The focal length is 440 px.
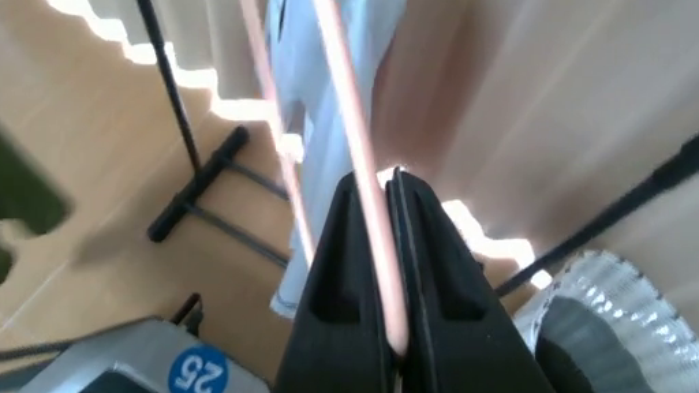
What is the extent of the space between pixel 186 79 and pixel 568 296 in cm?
112.8

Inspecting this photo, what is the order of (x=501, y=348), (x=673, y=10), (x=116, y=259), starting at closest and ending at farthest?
(x=501, y=348) → (x=673, y=10) → (x=116, y=259)

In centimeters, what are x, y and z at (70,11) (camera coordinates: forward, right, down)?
(134.8, -84.8, -56.2)

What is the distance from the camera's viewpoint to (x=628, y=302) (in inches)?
29.51

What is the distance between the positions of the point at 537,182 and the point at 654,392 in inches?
17.44

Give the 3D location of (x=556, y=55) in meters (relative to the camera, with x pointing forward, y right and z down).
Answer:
(0.703, 0.327, -0.223)

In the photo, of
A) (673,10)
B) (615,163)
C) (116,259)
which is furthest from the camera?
(116,259)

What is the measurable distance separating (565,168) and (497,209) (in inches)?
9.96

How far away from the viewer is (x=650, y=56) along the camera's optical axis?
25.04 inches

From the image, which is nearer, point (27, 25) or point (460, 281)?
point (460, 281)

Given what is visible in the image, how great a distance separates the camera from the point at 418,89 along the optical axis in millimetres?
888

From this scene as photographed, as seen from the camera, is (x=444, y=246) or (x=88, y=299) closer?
(x=444, y=246)

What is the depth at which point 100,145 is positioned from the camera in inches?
48.22

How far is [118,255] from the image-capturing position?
1.12 m

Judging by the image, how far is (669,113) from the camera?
68.9cm

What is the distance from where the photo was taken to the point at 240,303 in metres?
1.09

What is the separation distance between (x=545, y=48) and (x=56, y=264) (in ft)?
3.90

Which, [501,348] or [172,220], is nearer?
[501,348]

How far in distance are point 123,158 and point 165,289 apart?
1.278 ft

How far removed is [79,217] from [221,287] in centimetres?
42.2

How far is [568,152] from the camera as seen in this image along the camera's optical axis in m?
0.85

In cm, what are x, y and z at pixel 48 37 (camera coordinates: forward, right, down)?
(133.0, -90.3, -47.7)

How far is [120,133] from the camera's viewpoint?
1.24 m
